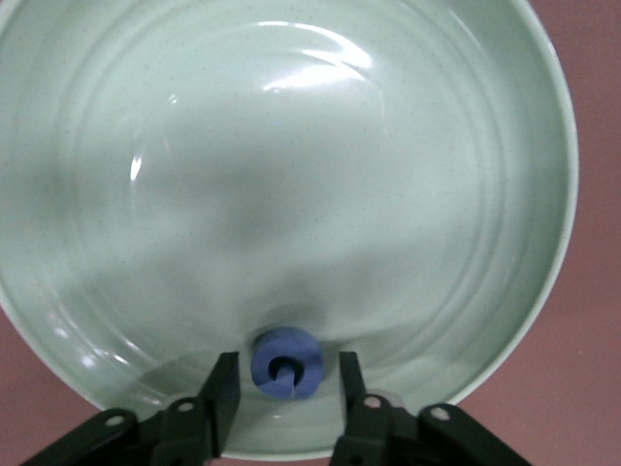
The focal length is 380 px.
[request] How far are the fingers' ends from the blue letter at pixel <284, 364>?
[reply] 6 millimeters from the fingertips.
